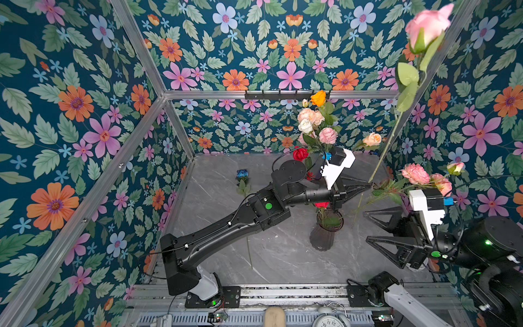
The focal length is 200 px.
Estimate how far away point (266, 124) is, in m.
1.104
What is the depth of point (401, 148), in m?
1.089
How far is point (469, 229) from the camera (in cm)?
34.8
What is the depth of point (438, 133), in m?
0.839
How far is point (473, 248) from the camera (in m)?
0.338
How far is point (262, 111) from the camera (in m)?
1.039
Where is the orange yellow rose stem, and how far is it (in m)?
(318, 98), 0.823 m
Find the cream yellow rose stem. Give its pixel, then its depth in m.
(371, 142), 0.686 m
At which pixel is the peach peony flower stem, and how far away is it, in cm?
(316, 117), 84.9 cm
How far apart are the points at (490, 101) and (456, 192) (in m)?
0.329
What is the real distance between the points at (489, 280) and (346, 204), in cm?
25.9
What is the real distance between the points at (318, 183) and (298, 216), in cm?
53.3
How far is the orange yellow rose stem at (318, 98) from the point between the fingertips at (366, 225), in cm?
57.8
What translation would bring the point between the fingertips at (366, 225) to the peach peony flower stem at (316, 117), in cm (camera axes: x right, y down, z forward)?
-2.2, -34.9, 42.2
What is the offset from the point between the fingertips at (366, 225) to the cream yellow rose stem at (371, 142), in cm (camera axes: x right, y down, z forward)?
13.5, -21.6, 25.9
